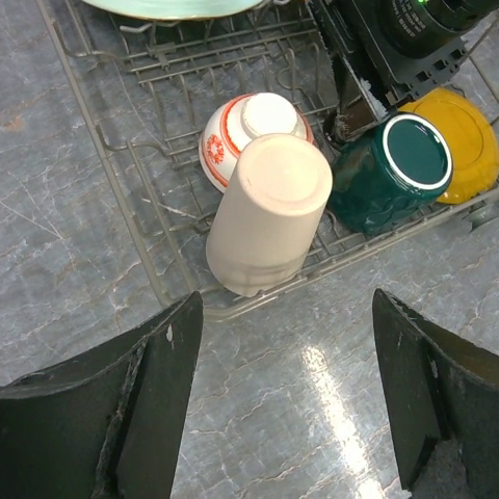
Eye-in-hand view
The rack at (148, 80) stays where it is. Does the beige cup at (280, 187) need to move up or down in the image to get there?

Up.

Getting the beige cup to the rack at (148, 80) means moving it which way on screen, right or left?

Left.

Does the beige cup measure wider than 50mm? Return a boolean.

True

